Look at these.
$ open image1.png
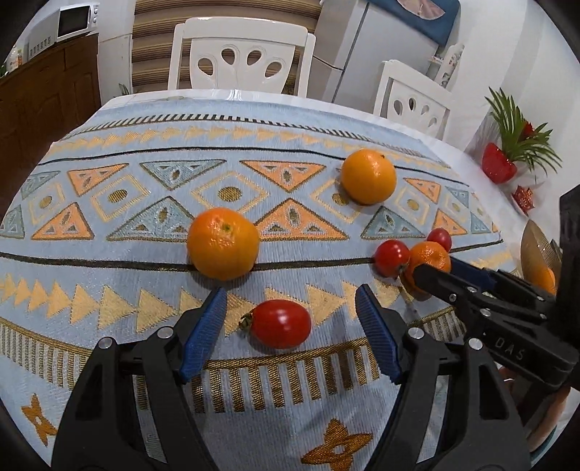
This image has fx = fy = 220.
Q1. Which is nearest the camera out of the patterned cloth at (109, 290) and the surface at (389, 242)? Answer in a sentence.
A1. In the depth comparison of the patterned cloth at (109, 290) and the surface at (389, 242), the closer one is the patterned cloth at (109, 290).

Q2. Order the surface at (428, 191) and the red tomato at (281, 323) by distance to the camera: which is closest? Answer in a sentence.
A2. Out of the surface at (428, 191) and the red tomato at (281, 323), closest to the camera is the red tomato at (281, 323).

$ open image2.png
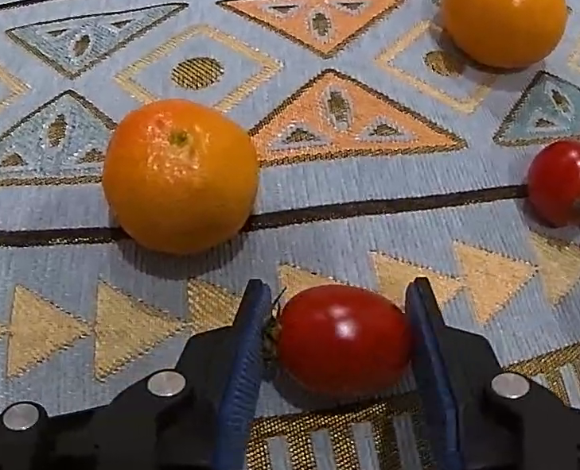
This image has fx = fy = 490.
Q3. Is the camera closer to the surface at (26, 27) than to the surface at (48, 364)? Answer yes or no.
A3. No.

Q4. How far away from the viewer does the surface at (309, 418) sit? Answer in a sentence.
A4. The surface at (309, 418) lies at roughly 4.7 inches from the camera.

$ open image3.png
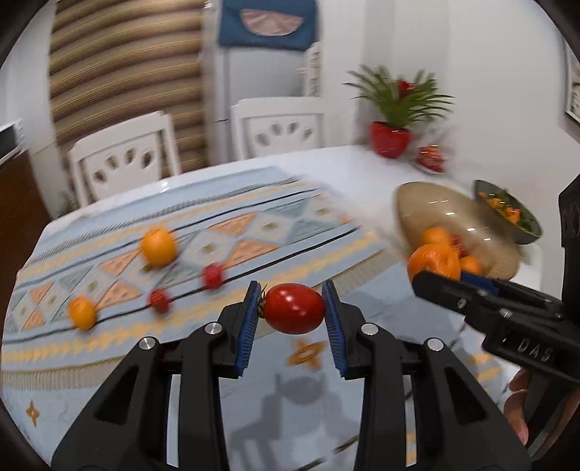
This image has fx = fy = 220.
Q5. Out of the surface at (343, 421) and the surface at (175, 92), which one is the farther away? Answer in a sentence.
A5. Of the surface at (343, 421) and the surface at (175, 92), the camera is farther from the surface at (175, 92).

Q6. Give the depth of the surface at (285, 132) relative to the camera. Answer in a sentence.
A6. The photo places the surface at (285, 132) at a depth of 28.7 inches.

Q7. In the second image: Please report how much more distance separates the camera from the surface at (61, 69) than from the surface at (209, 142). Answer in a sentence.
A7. Subtracting the depth of the surface at (209, 142) from that of the surface at (61, 69) gives 1.9 inches.

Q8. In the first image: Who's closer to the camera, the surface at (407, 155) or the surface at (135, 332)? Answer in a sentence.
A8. Weighing the surface at (407, 155) against the surface at (135, 332) for camera distance, the nearer is the surface at (135, 332).

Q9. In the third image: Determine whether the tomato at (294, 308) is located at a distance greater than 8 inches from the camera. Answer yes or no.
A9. No.

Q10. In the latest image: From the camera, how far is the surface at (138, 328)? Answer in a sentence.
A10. In camera coordinates, the surface at (138, 328) has a depth of 7.9 inches.

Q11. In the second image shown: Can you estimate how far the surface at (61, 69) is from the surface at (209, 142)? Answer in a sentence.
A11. The direct distance between the surface at (209, 142) and the surface at (61, 69) works out to 3.7 inches.

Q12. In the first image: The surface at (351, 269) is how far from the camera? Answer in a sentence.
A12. The camera is separated from the surface at (351, 269) by 6.3 inches.

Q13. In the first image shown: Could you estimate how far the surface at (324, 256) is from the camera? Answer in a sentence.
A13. The surface at (324, 256) has a depth from the camera of 6.4 inches.

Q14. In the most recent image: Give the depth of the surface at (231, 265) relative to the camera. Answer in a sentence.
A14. Relative to the camera, the surface at (231, 265) sits at a depth of 11.4 inches.

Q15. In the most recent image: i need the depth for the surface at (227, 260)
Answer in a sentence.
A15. The surface at (227, 260) appears at a camera distance of 11.7 inches.

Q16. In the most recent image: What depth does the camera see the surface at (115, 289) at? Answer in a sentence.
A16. The range from the camera to the surface at (115, 289) is 9.2 inches.

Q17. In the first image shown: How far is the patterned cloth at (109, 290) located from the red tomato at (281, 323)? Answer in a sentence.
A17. Measured in 3D, the distance from the patterned cloth at (109, 290) to the red tomato at (281, 323) is 4.3 inches.

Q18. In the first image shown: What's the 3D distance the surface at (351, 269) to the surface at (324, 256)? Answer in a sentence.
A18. The distance of the surface at (351, 269) from the surface at (324, 256) is about 0.9 inches.

